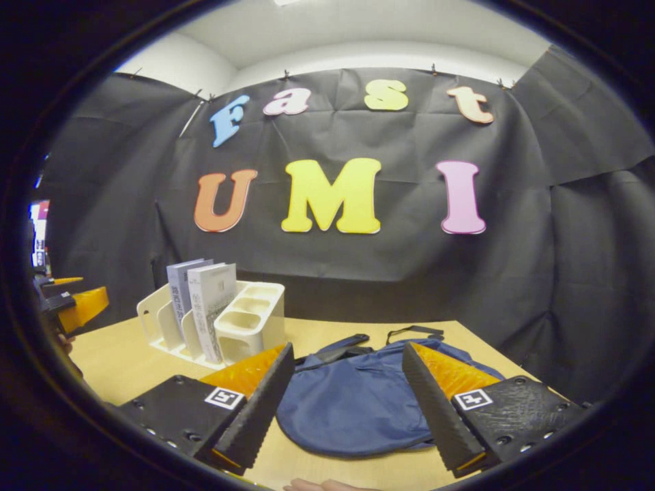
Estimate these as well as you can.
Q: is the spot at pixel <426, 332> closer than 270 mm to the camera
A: Nope
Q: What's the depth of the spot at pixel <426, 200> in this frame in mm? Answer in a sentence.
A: The distance between the lens and the spot at pixel <426, 200> is 698 mm.
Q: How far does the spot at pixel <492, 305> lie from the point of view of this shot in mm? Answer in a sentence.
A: The distance between the lens and the spot at pixel <492, 305> is 642 mm.
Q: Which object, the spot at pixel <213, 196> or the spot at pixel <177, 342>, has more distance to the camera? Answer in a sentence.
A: For the spot at pixel <213, 196> versus the spot at pixel <177, 342>, the deeper object is the spot at pixel <213, 196>.
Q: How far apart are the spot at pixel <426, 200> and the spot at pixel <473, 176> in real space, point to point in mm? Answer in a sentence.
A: The spot at pixel <426, 200> and the spot at pixel <473, 176> are 221 mm apart.
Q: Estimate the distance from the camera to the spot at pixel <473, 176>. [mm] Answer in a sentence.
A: The spot at pixel <473, 176> is at a depth of 644 mm.
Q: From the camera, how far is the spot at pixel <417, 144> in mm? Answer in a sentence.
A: The estimated depth of the spot at pixel <417, 144> from the camera is 730 mm.
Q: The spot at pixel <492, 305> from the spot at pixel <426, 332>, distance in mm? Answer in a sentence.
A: The segment joining the spot at pixel <492, 305> and the spot at pixel <426, 332> has a length of 302 mm.
